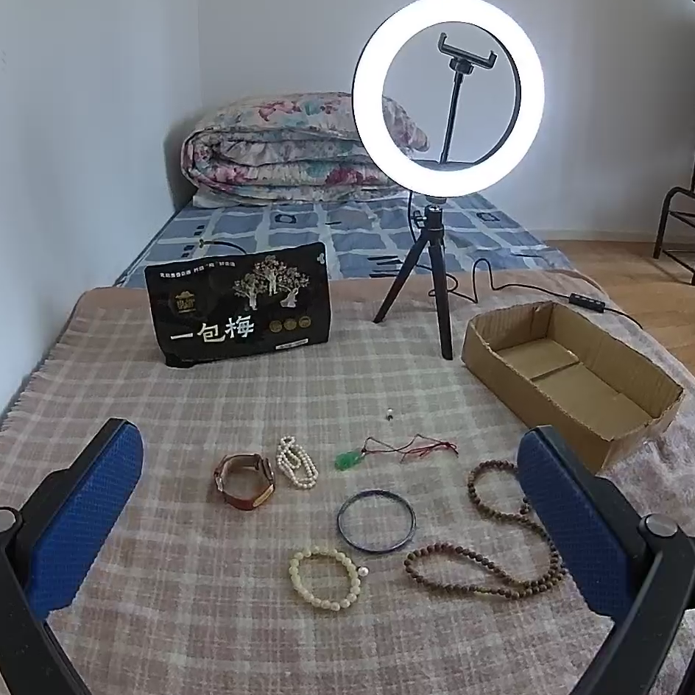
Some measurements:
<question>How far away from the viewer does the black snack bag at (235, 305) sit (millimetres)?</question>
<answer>about 581 millimetres</answer>
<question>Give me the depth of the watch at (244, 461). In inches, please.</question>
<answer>about 16.7 inches</answer>
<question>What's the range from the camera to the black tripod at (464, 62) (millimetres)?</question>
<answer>about 462 millimetres</answer>
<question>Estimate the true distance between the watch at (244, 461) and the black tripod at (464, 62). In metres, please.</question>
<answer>about 0.500 metres</answer>
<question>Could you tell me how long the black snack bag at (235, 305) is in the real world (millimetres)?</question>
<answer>about 233 millimetres</answer>
